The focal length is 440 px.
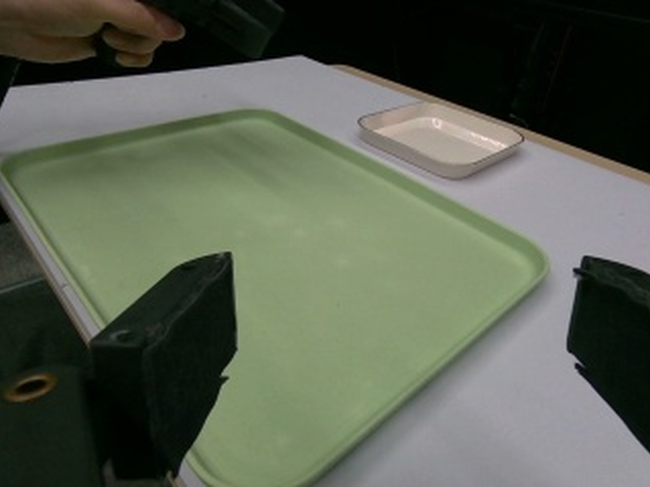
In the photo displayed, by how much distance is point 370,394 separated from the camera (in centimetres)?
22.0

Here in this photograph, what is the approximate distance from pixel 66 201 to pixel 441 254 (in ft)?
0.945

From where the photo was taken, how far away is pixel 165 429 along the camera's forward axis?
0.230 ft

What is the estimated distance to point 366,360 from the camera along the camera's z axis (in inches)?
9.36

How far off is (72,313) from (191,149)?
225mm

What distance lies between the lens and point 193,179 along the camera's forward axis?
393 mm

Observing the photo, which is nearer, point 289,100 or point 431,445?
point 431,445

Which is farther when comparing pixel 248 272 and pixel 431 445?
pixel 248 272

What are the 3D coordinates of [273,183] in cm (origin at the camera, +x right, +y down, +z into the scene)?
(-4.5, -5.3, 39.3)

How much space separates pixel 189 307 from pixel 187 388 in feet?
0.047

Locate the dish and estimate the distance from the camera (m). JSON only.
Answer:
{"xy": [441, 138], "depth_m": 0.512}

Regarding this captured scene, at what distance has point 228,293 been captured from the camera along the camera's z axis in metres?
0.094

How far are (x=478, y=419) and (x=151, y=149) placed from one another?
0.374 metres

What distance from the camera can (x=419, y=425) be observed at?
21.1 centimetres

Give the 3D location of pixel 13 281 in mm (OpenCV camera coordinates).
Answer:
(-775, 94, 1158)

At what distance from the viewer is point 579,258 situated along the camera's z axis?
328 millimetres

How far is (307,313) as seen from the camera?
0.868 ft

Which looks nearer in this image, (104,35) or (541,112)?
(104,35)

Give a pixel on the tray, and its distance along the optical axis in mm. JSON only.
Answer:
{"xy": [265, 222], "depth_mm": 342}
